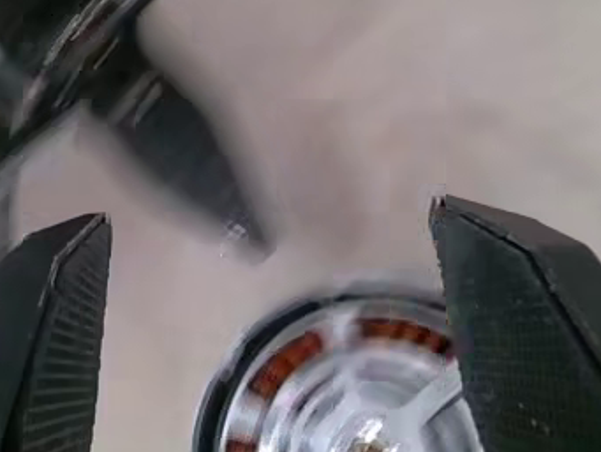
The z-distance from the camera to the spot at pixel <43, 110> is 6.9 in.
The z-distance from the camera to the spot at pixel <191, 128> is 7.2 in.
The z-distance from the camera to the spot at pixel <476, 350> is 3.7 in.
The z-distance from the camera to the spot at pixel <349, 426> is 6.6 in.
